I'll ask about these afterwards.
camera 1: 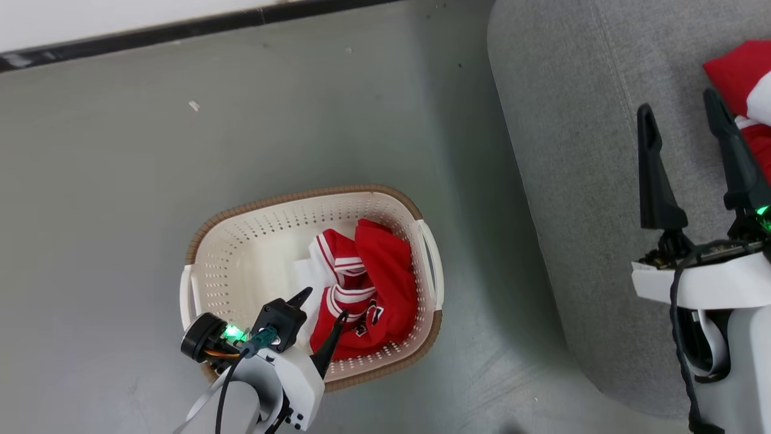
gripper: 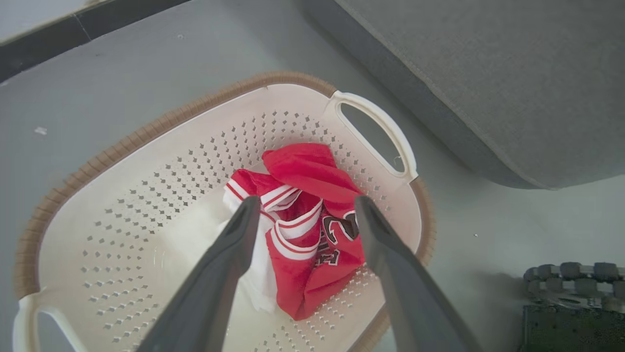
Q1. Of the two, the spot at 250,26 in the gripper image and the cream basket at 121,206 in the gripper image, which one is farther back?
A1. spot at 250,26 in the gripper image

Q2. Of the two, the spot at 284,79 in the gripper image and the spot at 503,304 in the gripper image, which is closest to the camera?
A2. spot at 284,79 in the gripper image

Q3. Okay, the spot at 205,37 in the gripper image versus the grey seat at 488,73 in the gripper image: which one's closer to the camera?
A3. grey seat at 488,73 in the gripper image

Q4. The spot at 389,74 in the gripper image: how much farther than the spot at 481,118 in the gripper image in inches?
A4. 2.3

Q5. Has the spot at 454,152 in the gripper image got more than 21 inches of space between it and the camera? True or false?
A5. False.

